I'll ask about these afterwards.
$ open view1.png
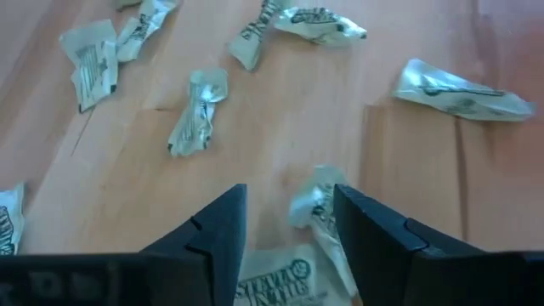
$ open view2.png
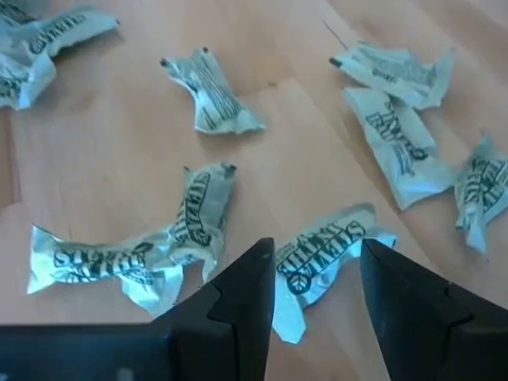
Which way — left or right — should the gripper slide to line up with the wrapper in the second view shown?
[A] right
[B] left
A
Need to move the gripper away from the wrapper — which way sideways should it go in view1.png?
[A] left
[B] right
B
